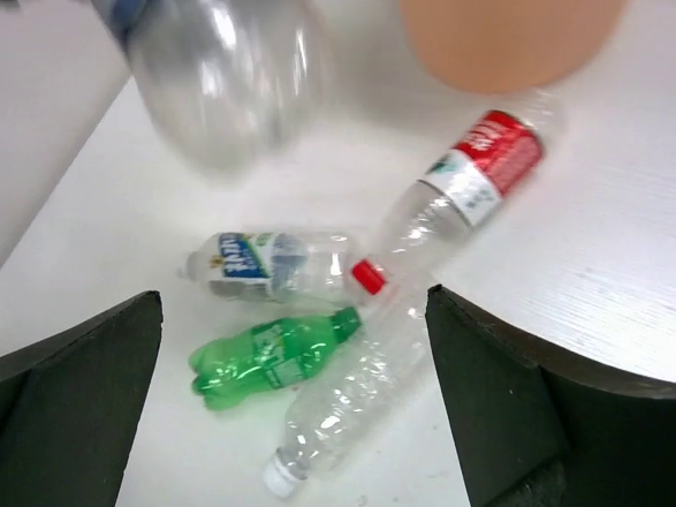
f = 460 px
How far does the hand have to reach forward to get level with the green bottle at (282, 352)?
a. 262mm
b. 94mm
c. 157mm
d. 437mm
b.
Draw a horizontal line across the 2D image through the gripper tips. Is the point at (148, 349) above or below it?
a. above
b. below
b.
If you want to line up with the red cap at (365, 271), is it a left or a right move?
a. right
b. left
a.
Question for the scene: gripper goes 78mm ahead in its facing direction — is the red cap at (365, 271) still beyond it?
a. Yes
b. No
a.
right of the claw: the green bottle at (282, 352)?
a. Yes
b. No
b.
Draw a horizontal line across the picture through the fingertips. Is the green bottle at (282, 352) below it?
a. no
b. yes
b.
